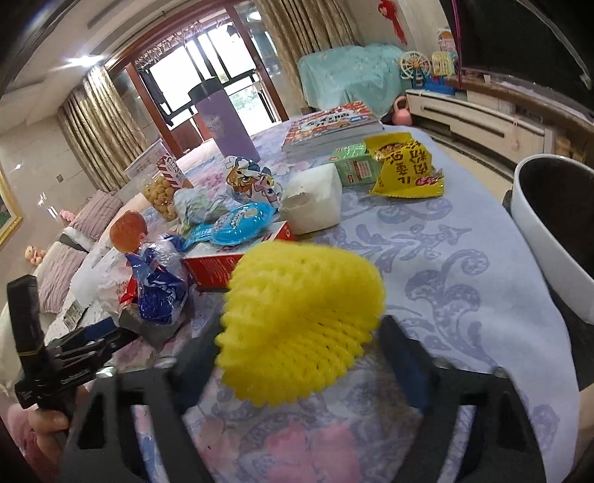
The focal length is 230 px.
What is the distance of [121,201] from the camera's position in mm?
1856

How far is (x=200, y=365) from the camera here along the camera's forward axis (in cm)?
7.6

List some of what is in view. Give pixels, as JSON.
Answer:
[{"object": "white bin", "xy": [535, 237]}, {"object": "yellow foam fruit net", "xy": [300, 319]}]

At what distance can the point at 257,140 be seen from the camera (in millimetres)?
526

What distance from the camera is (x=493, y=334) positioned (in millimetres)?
84

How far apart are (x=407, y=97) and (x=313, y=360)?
183.8cm

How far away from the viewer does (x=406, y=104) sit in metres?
1.318

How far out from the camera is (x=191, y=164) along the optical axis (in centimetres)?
141.4

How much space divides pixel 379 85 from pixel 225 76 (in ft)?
8.562

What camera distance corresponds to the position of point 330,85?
56.25 inches

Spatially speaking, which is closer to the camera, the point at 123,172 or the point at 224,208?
the point at 224,208

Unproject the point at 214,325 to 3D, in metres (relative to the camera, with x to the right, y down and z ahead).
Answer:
(-0.040, 0.031, 0.095)

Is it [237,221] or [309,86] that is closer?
[237,221]

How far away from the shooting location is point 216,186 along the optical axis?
391 mm

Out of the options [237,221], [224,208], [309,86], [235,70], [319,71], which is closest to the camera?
[237,221]

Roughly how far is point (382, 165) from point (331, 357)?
0.146m

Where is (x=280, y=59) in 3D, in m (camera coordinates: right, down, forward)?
(-0.227, -1.970, 1.660)

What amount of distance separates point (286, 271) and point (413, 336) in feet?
0.246
